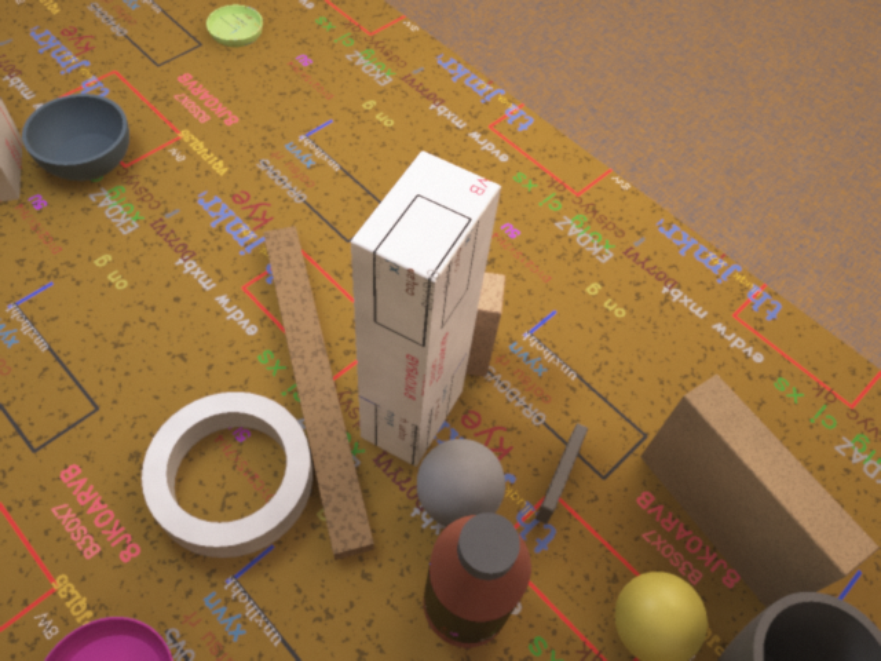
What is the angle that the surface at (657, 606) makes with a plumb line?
69 deg
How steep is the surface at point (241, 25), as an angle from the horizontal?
0 deg
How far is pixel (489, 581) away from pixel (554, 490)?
126mm
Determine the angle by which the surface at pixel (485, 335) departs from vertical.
0 deg
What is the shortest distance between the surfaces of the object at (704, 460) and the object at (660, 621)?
46mm
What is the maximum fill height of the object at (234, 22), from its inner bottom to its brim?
7mm
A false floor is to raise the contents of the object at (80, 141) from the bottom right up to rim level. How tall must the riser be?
31mm
